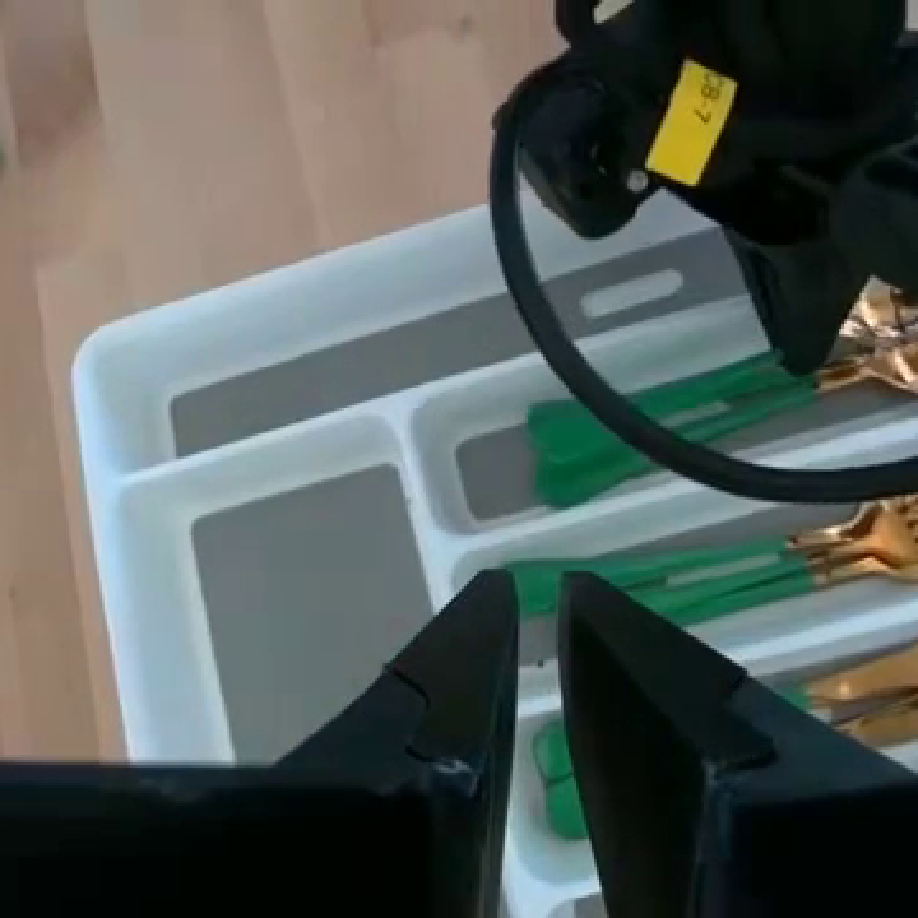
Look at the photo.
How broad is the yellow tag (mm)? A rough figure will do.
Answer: That'd be about 15mm.
